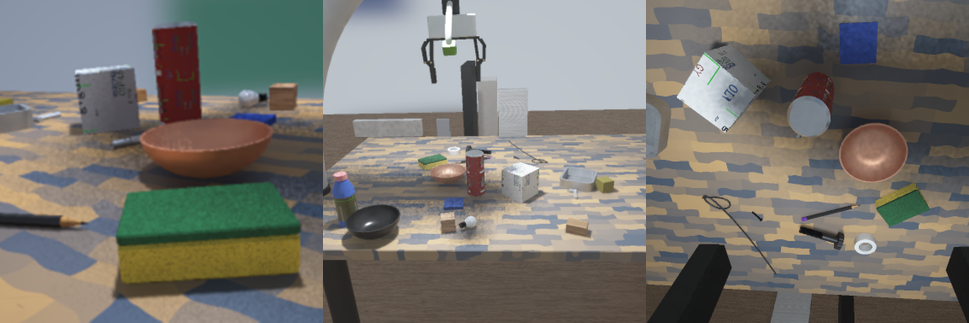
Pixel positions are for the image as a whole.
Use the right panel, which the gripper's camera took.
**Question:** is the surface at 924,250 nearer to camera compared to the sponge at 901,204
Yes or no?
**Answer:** No.

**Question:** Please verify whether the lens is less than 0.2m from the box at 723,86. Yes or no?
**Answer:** No.

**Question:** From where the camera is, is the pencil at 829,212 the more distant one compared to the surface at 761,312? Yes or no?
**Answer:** No.

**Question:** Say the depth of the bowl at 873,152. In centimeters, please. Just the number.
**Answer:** 45.7

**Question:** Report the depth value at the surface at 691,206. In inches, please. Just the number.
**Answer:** 23.3

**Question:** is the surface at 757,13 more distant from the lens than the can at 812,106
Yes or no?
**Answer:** Yes.

